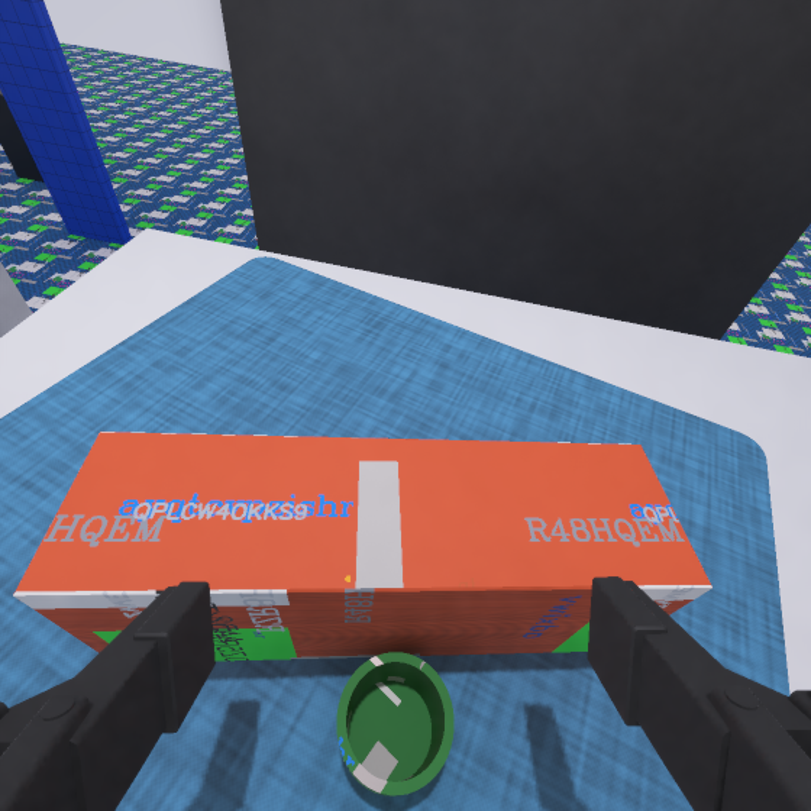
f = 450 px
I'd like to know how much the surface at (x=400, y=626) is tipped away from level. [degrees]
About 90 degrees
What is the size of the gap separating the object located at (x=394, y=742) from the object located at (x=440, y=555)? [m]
About 0.005 metres
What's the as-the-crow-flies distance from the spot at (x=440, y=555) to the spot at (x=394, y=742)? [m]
About 0.089 metres
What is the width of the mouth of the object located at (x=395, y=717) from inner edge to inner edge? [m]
About 0.035 metres
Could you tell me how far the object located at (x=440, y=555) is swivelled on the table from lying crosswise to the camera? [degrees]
About 3 degrees
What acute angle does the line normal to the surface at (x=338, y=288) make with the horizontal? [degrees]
About 90 degrees
